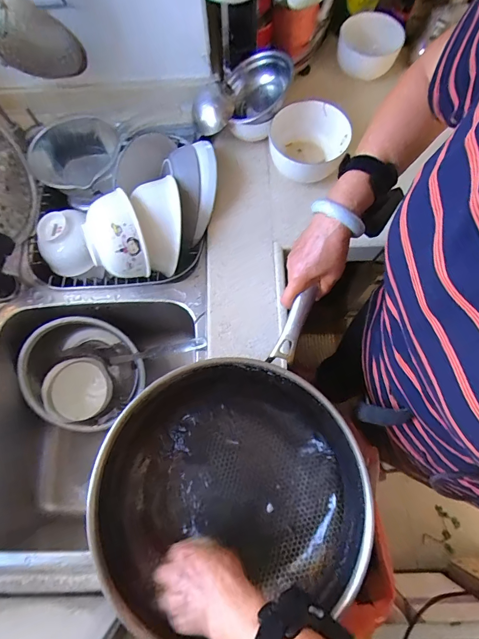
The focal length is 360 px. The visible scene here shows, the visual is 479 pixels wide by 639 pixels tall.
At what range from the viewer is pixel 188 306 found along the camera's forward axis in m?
0.620

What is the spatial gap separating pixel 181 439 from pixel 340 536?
236mm

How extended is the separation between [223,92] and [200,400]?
1.778 ft

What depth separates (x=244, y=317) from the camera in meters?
0.581

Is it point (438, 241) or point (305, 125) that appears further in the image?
point (305, 125)

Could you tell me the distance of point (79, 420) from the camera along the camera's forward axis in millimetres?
679

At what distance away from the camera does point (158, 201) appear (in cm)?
61.3

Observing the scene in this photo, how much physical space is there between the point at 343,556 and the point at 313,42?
2.893ft

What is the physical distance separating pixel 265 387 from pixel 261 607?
10.15 inches

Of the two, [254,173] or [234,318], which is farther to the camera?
[254,173]

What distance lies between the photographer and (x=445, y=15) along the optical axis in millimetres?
652

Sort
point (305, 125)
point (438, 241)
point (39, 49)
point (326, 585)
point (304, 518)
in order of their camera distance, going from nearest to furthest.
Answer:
point (438, 241)
point (326, 585)
point (304, 518)
point (39, 49)
point (305, 125)

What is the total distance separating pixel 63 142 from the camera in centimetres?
66.5

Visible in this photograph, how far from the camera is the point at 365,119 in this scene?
2.422 ft

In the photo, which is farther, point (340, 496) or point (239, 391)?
point (239, 391)

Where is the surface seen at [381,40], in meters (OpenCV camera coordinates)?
(0.272, -0.533, 0.681)

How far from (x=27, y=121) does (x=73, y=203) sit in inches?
7.57

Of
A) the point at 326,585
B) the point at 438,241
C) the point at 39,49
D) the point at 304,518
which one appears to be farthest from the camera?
the point at 39,49

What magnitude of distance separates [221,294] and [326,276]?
19.9cm

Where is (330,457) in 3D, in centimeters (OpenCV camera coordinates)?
(12.1, 18.4, 47.6)

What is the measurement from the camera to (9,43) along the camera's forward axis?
0.517m

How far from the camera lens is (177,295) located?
2.043 ft

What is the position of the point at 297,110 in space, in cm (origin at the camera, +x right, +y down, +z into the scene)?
(10.1, -36.3, 62.0)
